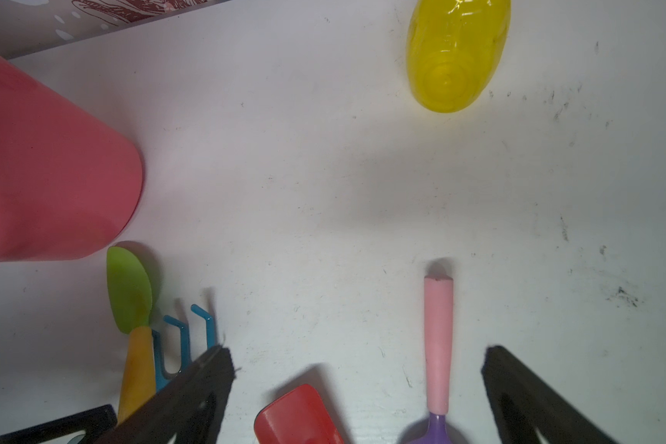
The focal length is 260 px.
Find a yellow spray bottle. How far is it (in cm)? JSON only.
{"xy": [460, 20], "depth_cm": 19.5}
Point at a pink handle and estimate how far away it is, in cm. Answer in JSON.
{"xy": [437, 284], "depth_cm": 22.5}
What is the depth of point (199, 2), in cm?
41.9
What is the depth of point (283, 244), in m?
0.28
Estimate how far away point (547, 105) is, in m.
0.27
